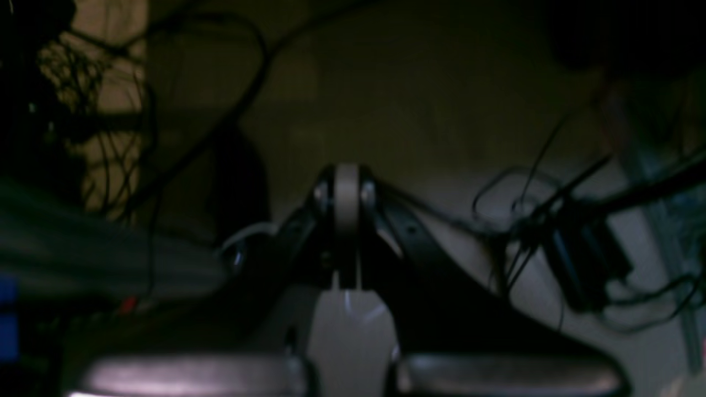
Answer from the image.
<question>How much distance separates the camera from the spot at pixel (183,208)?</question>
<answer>around 27.8 in</answer>
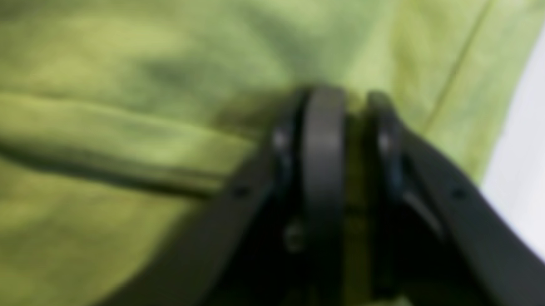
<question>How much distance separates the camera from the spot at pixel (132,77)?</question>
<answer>around 4.6 in</answer>
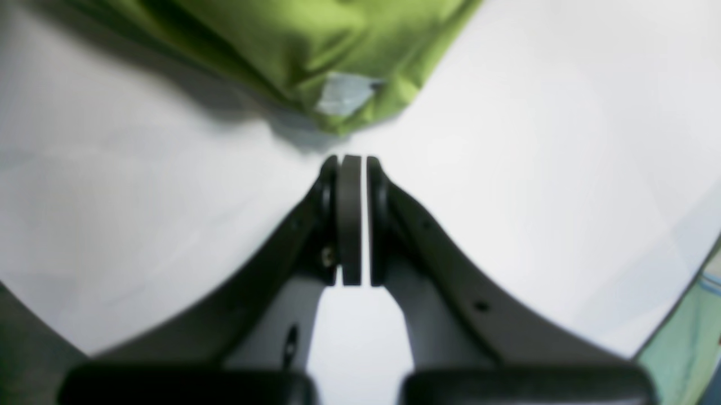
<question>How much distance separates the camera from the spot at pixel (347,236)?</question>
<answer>around 3.6 in</answer>
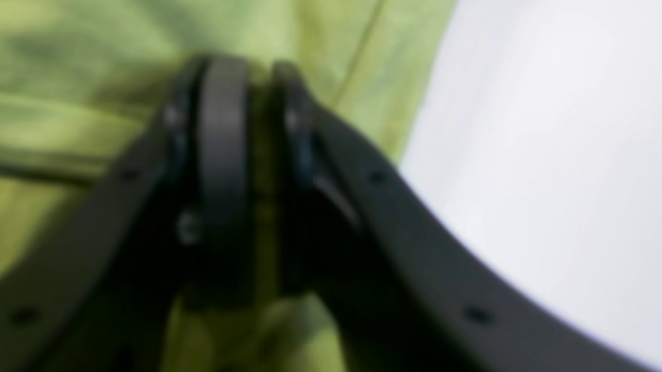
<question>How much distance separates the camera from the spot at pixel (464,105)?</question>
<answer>around 5.4 in</answer>
